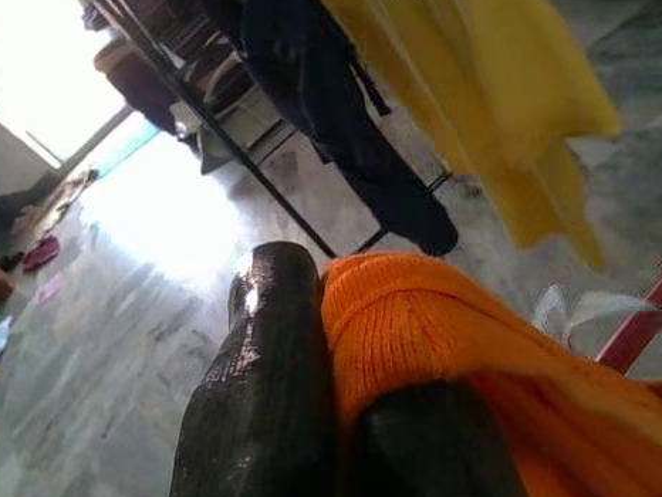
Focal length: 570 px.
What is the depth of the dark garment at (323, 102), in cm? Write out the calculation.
Physical size ≈ 9.3 cm
Opposite edges: (294, 125), (364, 72)
Size in the image = sqrt((364 - 294)^2 + (125 - 72)^2) = 88 px
Depth = focal length * physical size / size in the image = 570 * 9.3 / 88 = 60.2 cm
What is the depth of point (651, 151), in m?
1.019
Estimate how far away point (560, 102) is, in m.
0.608
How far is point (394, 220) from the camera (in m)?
0.704
